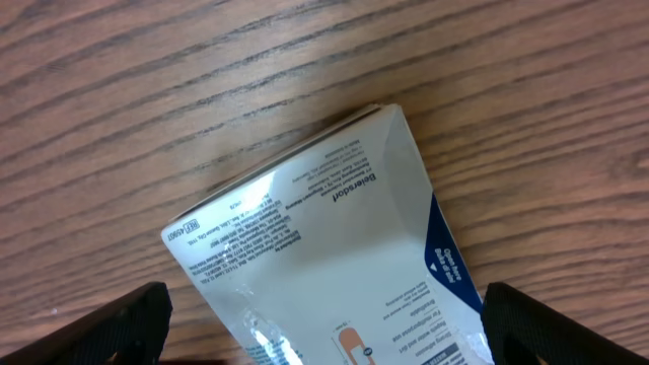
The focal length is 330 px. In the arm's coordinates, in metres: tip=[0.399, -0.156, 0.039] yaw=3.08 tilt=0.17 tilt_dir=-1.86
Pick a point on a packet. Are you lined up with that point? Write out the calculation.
Packet: at (314, 249)
Where the gripper would land: (320, 285)
Gap right in the picture ≈ -0.001 m
Gap up in the picture ≈ 0.012 m
Picture right, in the arm's axes = (cos(yaw), sin(yaw)) = (cos(3.08), sin(3.08)) = (-0.998, 0.062)
Picture up, in the arm's axes = (-sin(yaw), cos(yaw)) = (-0.062, -0.998)
Move = gap right × picture right + gap up × picture up = -0.001 × (-0.998, 0.062) + 0.012 × (-0.062, -0.998) = (0.000, -0.012) m
Goal = tip + move = (0.399, -0.156) + (0.000, -0.012) = (0.399, -0.168) m
Length of the move = √(0.000² + (-0.012)²) = 0.012 m
Lined up (within 0.02 m)? 0.012 < 0.02, so yes
